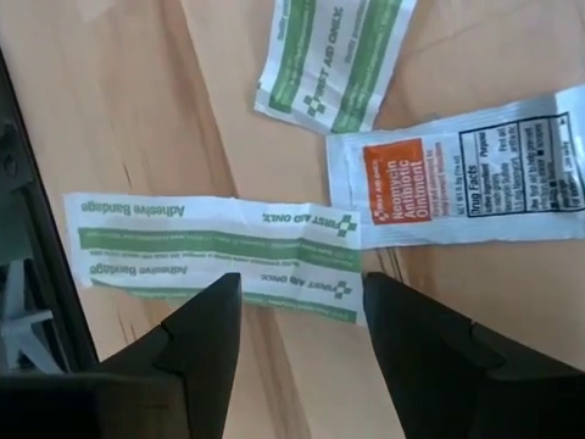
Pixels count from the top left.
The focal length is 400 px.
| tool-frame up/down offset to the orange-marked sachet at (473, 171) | Up: 3 cm |
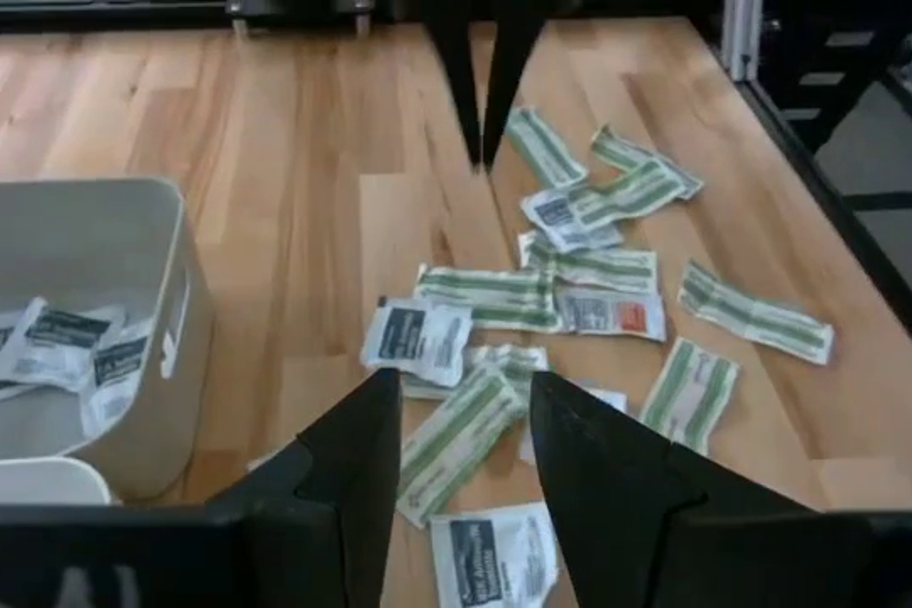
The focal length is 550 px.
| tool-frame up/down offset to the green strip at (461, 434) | Down: 10 cm |
